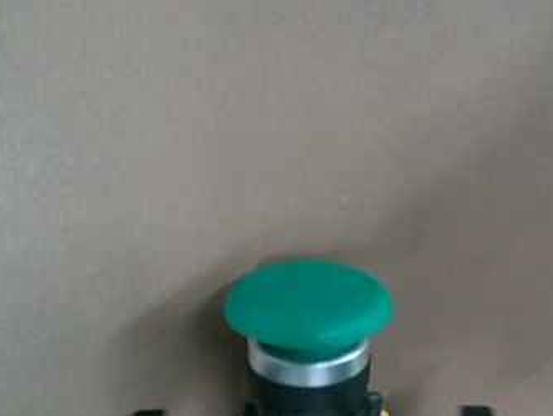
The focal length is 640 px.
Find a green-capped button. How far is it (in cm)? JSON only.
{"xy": [308, 309], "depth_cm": 14.3}
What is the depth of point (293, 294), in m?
0.148
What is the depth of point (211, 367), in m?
0.166
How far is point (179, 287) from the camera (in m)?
0.160
